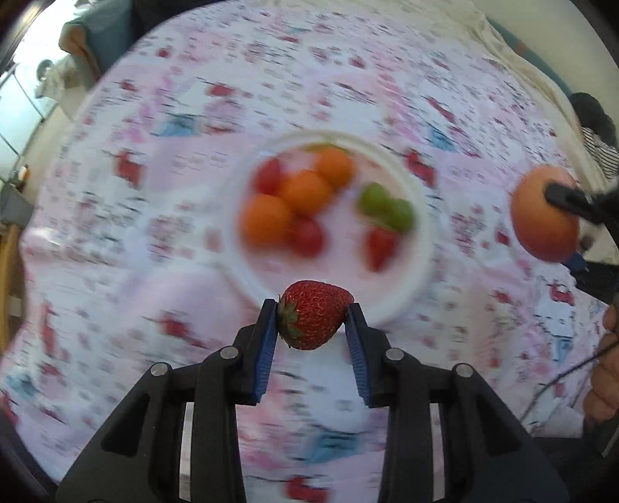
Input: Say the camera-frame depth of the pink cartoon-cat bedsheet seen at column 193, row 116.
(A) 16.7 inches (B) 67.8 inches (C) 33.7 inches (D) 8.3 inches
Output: D
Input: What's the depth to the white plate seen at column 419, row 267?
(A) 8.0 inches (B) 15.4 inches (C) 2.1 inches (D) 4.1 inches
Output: A
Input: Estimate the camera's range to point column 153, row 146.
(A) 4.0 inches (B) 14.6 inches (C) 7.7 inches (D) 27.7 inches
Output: C
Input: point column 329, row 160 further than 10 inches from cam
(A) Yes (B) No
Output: B
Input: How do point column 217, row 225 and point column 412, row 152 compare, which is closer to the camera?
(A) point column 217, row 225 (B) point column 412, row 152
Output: A
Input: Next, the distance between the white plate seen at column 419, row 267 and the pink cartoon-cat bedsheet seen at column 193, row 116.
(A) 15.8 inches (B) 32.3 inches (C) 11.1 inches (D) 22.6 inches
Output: C
